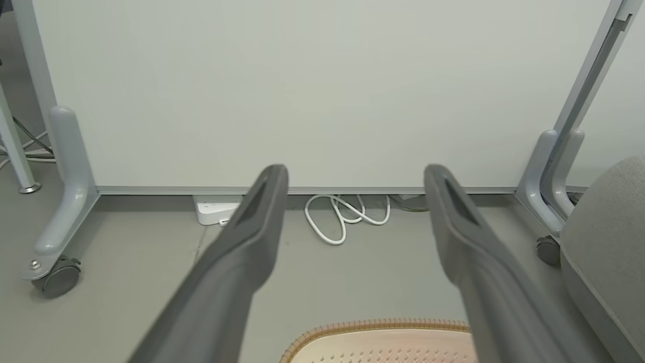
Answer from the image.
true distance pixel column 613, row 200 to pixel column 197, row 329: 65.8 centimetres.
pixel column 197, row 329 distance to camera: 6.6 centimetres.
3D distance between pixel column 368, row 70 and pixel column 127, row 174: 49.3 centimetres.
straight-line distance pixel column 141, row 123 to pixel column 38, row 249: 25.0 centimetres.
